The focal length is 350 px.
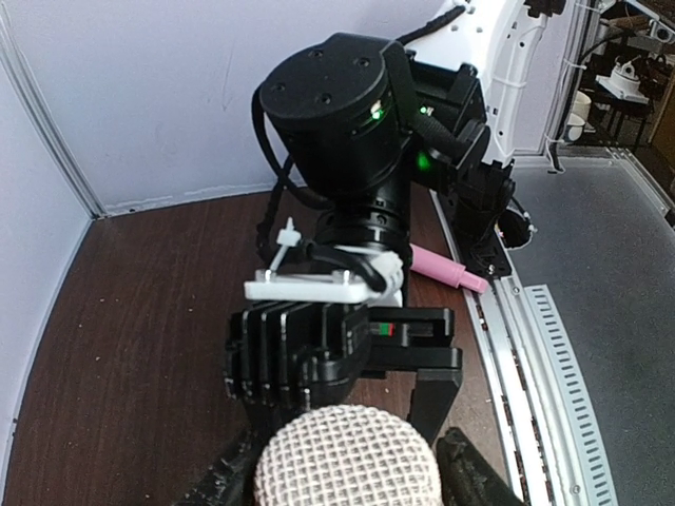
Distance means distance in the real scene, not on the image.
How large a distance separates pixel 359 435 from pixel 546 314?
17.63 inches

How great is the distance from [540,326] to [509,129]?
255mm

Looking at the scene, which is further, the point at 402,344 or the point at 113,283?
the point at 113,283

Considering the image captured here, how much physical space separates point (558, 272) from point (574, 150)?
0.387m

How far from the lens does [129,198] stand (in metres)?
0.692

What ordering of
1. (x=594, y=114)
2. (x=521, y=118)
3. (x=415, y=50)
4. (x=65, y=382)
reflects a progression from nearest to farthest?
(x=415, y=50) → (x=65, y=382) → (x=521, y=118) → (x=594, y=114)

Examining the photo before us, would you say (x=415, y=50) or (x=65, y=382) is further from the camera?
(x=65, y=382)

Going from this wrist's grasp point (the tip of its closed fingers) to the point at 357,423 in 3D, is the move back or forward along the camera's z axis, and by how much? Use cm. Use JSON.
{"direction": "back", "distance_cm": 1.7}

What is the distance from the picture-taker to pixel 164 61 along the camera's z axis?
18.93 inches

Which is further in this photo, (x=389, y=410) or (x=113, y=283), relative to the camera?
(x=113, y=283)

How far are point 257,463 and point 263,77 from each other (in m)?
0.596

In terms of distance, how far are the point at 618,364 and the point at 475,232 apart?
283mm

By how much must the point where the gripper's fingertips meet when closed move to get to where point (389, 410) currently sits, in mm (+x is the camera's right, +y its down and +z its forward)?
(48, 113, 283)

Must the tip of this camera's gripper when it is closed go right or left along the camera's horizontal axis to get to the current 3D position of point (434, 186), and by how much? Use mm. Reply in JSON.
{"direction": "right", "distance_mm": 57}

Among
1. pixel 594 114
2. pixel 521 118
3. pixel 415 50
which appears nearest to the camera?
pixel 415 50

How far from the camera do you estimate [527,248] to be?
19.85 inches

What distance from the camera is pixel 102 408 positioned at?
0.383 m

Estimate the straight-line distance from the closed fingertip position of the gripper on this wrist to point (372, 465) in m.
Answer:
0.029

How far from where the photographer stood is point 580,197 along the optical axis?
22.40 inches

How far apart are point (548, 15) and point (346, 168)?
1.070 ft

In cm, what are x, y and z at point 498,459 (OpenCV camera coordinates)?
(16.6, 21.4, 32.5)

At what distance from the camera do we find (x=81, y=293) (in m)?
0.516

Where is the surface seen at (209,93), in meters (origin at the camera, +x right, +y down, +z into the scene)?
(-0.239, -0.297, 0.540)

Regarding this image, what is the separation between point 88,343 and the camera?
0.451 metres

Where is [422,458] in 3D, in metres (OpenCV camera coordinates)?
(0.017, 0.042, 0.068)

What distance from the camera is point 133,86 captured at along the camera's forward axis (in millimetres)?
505

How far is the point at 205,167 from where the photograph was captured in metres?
0.656
